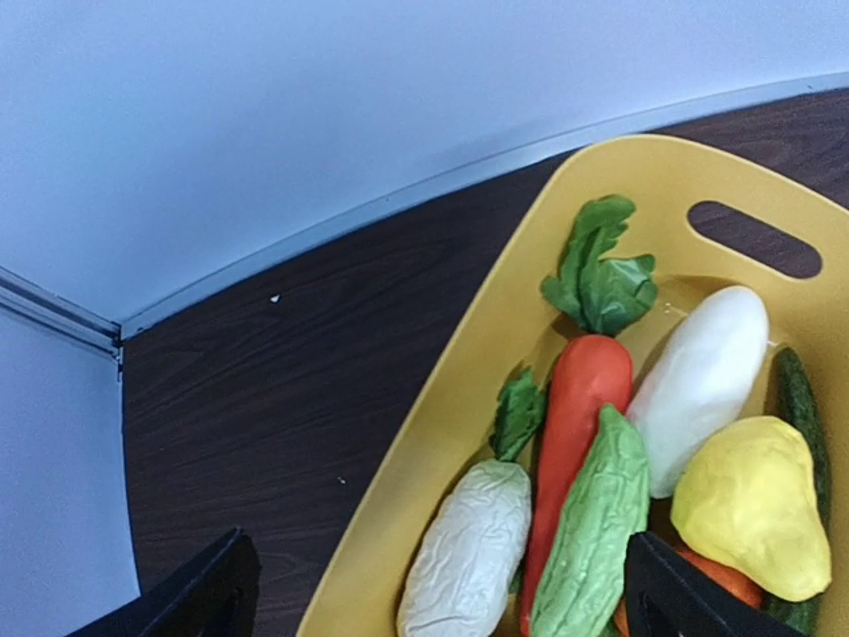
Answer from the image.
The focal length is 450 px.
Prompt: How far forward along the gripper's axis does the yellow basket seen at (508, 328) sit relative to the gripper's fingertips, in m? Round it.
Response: 0.13

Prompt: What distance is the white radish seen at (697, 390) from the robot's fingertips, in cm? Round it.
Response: 16

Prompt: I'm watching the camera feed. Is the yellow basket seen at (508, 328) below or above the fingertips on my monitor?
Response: above

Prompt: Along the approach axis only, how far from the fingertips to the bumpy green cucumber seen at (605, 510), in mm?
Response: 64

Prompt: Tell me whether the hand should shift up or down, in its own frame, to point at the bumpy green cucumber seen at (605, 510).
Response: down

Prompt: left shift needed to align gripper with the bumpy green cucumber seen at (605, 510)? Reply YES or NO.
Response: NO

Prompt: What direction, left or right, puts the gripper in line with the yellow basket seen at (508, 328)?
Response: right

